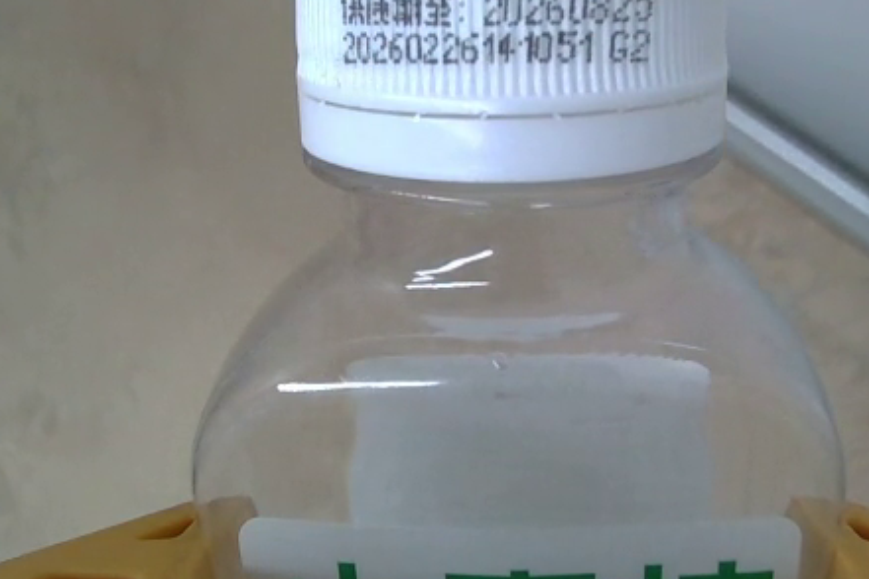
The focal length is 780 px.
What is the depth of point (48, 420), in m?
0.473
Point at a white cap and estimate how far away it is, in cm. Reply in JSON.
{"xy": [467, 56], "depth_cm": 5.9}
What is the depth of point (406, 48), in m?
0.060
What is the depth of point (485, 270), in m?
0.072
